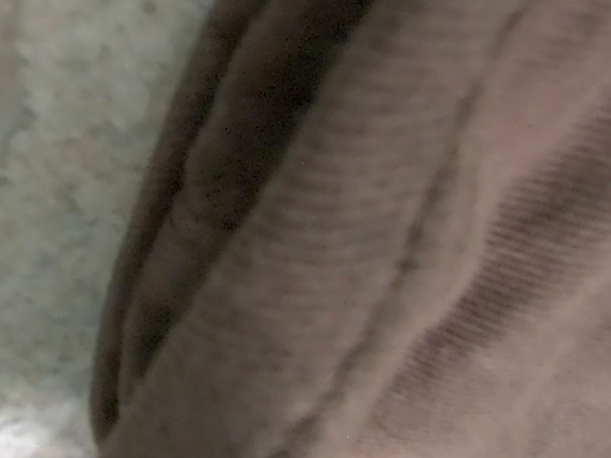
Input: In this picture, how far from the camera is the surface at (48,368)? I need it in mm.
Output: approximately 79 millimetres
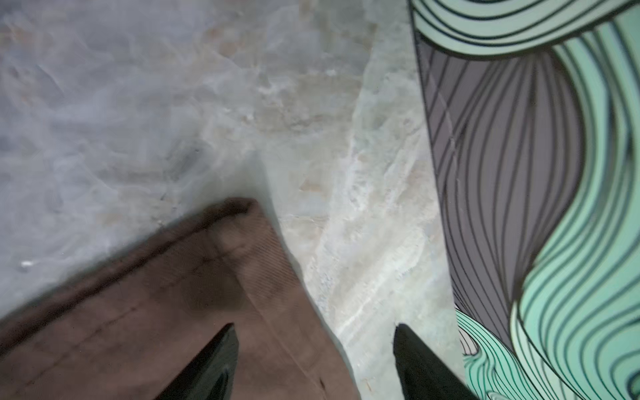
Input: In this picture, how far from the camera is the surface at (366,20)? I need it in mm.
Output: approximately 112 millimetres
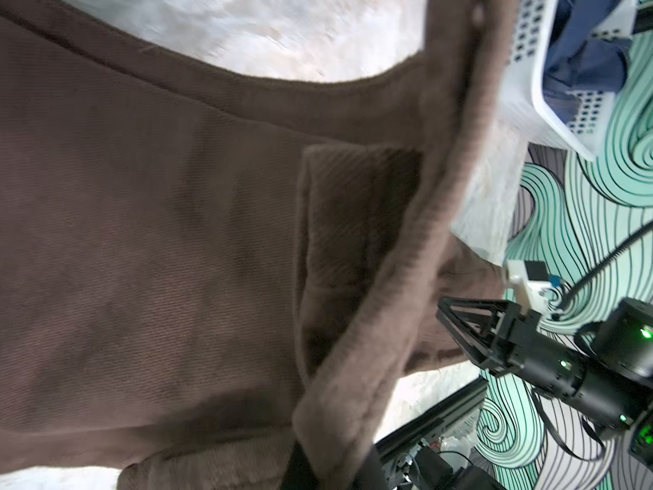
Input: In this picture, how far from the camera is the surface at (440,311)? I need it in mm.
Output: approximately 352 millimetres
